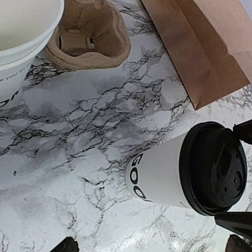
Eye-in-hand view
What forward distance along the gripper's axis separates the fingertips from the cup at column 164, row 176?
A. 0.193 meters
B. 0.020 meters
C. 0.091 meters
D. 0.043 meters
C

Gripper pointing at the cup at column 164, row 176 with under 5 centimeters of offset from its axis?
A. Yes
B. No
A

